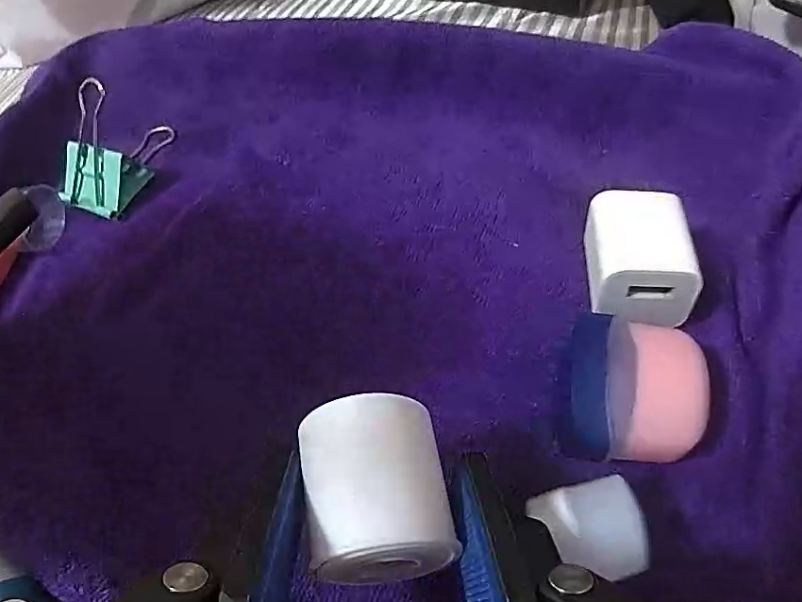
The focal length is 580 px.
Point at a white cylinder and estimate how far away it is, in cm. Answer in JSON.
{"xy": [376, 489], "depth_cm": 9.8}
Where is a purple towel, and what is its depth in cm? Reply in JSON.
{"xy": [367, 206], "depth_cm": 19.2}
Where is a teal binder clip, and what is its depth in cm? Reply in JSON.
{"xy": [98, 177], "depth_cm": 20.8}
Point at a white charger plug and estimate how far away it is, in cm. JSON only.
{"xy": [640, 259], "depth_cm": 13.3}
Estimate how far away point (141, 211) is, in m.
0.21
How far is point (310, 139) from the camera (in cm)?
21.5
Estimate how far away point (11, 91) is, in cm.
32.6
